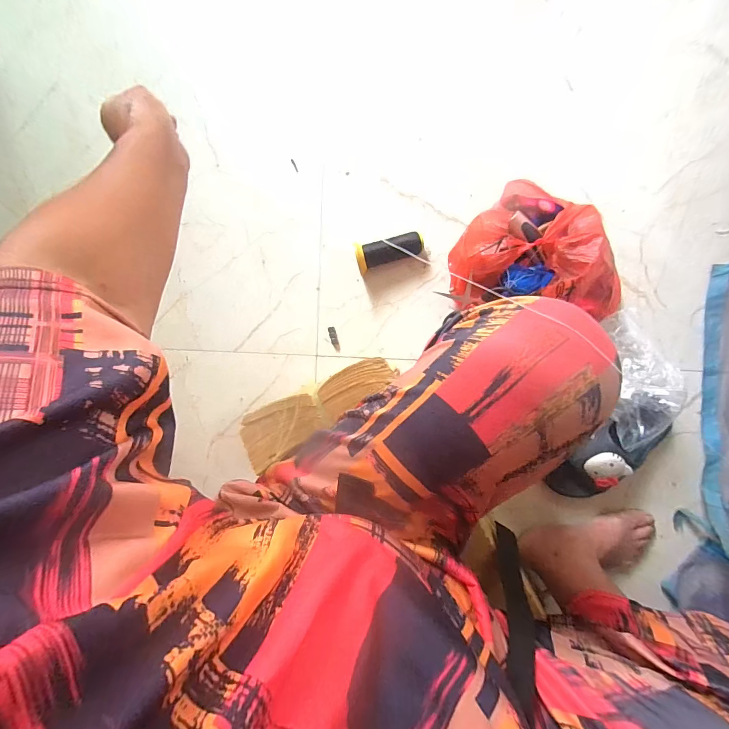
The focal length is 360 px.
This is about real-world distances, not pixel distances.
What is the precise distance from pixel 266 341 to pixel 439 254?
379 mm

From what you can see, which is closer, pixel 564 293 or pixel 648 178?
pixel 564 293

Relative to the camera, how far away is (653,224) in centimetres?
63.2

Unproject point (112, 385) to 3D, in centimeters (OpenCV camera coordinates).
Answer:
(-11.5, 1.0, 16.6)

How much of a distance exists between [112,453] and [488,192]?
0.717m

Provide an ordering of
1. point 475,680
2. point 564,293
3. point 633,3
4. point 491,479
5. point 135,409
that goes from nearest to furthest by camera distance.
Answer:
point 135,409, point 475,680, point 491,479, point 564,293, point 633,3

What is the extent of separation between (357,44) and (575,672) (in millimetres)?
1100

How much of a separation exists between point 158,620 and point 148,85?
3.546 feet

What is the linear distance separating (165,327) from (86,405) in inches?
26.44

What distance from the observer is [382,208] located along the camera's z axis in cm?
69.8

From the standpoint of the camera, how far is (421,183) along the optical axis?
27.22 inches

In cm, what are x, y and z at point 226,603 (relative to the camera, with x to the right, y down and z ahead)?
(-5.5, 9.6, 14.6)

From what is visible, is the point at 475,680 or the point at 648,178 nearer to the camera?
the point at 475,680

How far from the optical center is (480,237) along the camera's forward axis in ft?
1.941

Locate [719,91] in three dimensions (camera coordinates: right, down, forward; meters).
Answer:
(0.600, -0.461, 0.615)

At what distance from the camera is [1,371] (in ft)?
0.489

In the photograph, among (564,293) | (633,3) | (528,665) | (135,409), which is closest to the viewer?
(135,409)

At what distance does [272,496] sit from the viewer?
0.370 m

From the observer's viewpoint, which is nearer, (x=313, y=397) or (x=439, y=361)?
(x=439, y=361)

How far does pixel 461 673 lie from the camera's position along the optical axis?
21.7cm

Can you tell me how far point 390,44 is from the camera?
773 millimetres

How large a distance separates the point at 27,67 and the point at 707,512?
5.521 feet

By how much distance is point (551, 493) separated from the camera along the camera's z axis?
0.650m
